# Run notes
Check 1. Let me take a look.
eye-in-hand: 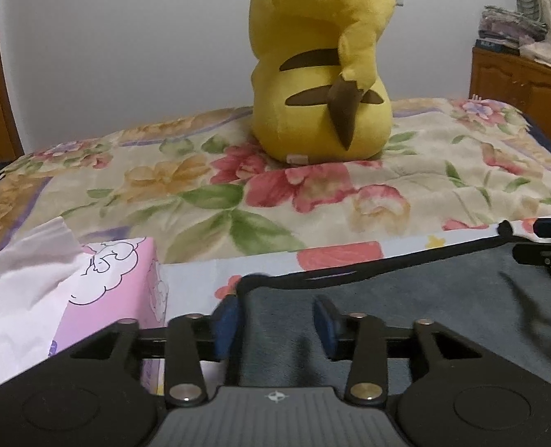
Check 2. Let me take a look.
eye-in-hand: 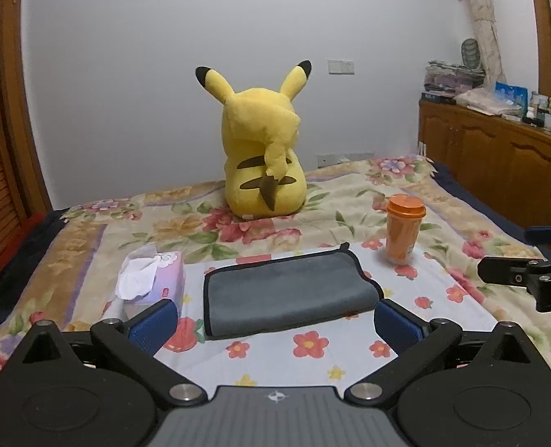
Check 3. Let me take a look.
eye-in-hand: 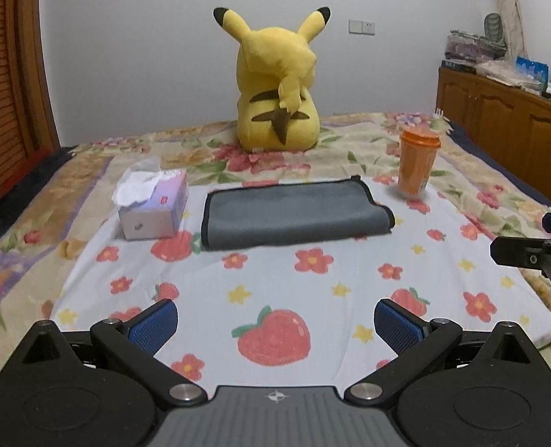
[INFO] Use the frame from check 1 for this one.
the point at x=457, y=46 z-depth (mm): 1297
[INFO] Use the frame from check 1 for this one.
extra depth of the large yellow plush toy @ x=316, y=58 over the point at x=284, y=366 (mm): 229
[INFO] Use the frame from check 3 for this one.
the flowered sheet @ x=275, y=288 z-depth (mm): 375
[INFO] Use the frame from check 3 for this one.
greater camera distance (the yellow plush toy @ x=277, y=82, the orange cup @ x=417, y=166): yellow plush toy
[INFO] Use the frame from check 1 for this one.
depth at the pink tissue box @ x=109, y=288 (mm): 154
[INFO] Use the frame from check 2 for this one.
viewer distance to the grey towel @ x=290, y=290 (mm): 533
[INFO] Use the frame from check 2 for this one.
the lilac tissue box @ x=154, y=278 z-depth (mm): 497
